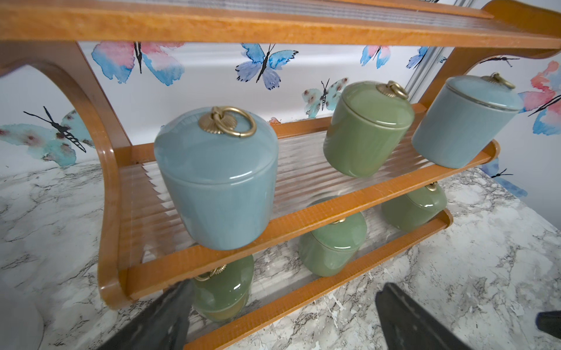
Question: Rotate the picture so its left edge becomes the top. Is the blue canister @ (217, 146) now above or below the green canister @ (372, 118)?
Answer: above

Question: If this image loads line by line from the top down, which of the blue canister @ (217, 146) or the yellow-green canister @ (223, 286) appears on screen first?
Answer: the blue canister

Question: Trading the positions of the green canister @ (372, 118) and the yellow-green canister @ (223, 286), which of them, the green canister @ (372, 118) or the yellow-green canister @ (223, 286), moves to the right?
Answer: the yellow-green canister

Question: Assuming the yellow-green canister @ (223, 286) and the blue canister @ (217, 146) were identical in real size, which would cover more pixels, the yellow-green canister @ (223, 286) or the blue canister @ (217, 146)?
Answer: the blue canister

